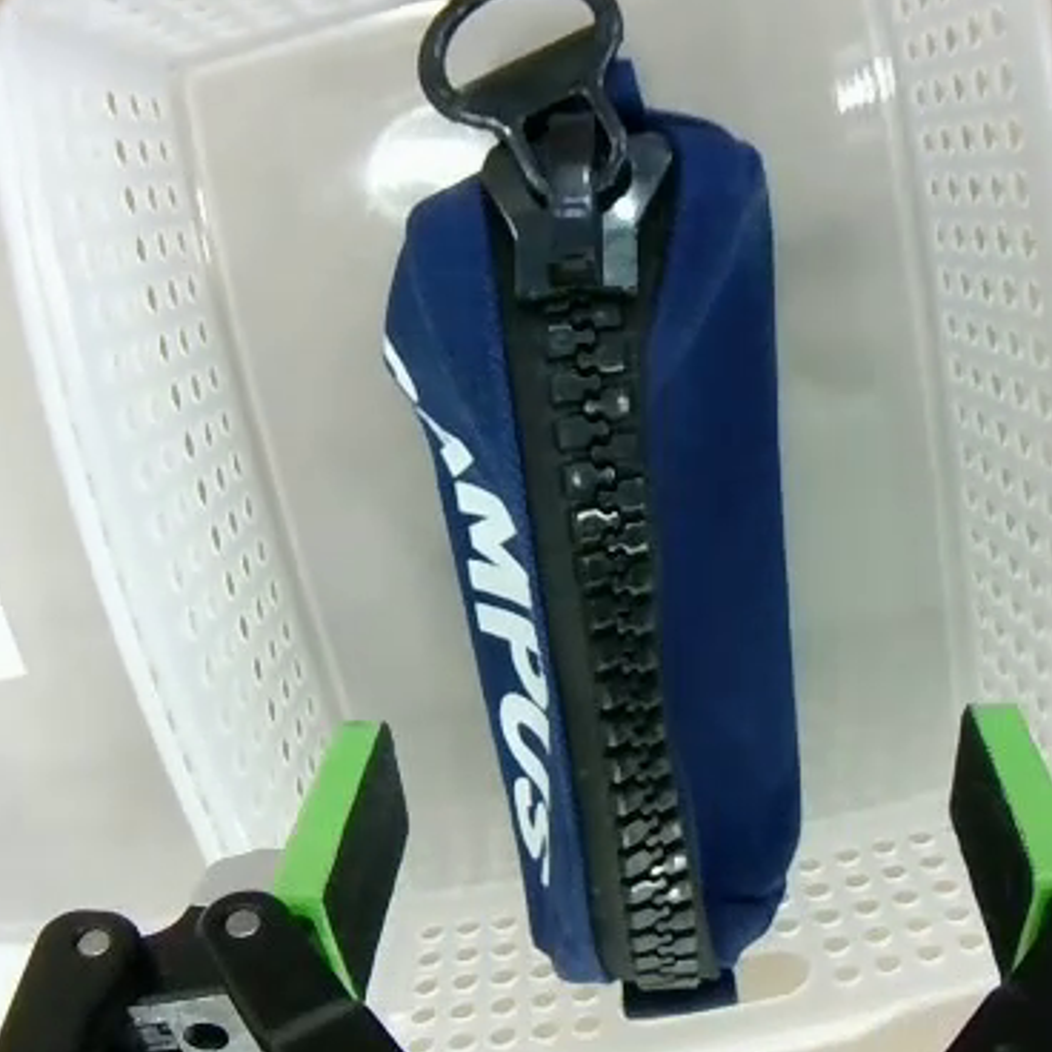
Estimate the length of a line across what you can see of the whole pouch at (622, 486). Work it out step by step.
Physical span ≈ 7.4 cm
Opposite edges: (443, 496), (779, 478)
Apparent span = √((779 − 443)² + (496 − 478)²) = 336 px
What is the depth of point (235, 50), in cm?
23.9
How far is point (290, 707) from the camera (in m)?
0.260
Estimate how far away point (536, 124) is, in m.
0.183
